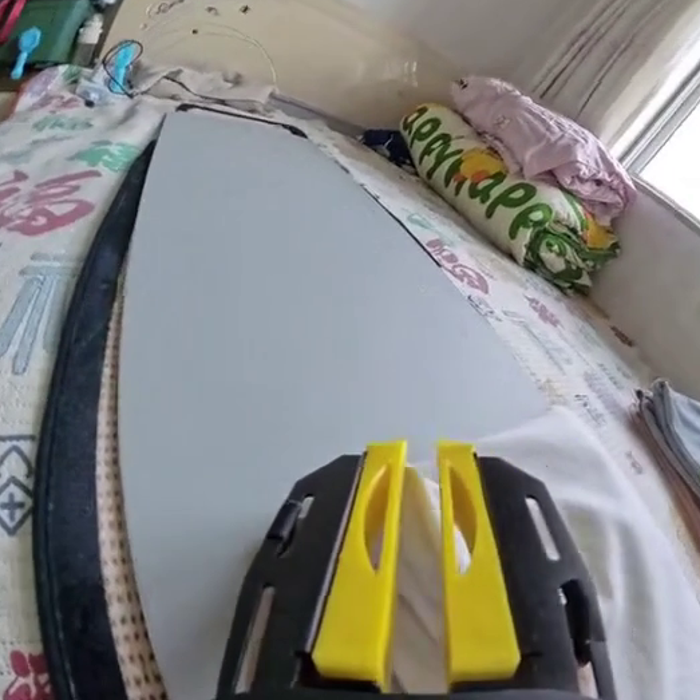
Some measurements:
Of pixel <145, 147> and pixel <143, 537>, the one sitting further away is pixel <145, 147>.
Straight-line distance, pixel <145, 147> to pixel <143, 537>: 29.6 in.
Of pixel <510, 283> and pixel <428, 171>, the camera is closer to pixel <510, 283>.
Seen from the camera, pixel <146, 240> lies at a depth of 14.8 in.
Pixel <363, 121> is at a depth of 71.2 in.
